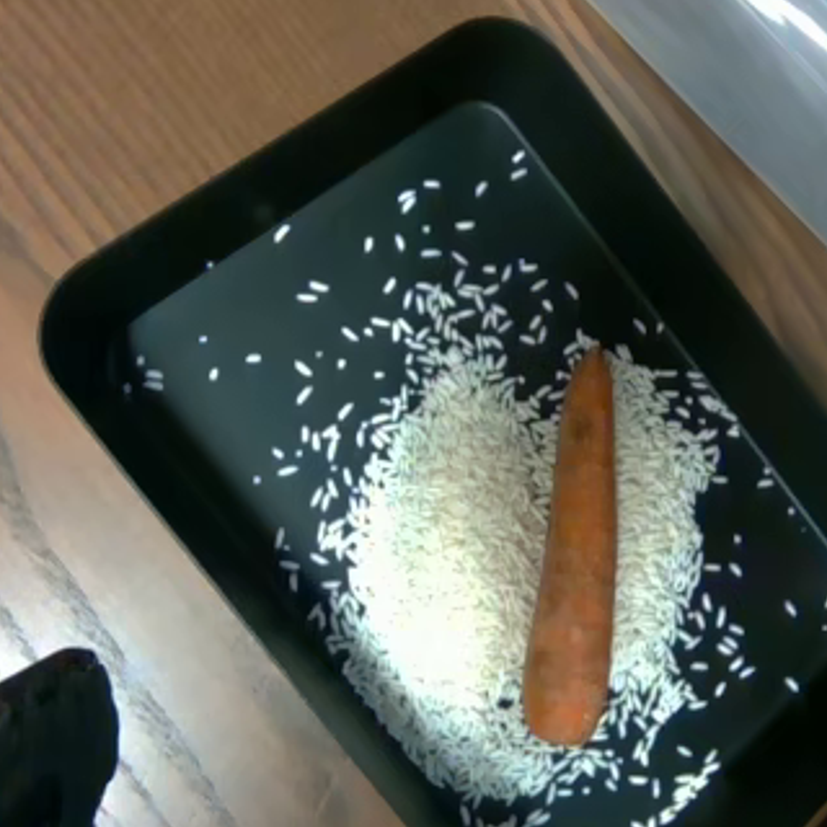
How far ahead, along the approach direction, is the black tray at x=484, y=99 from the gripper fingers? 250 millimeters or so.
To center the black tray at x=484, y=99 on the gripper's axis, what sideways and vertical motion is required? Go 8 millimeters to the left and 34 millimeters up.
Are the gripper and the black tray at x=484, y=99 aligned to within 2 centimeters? No.
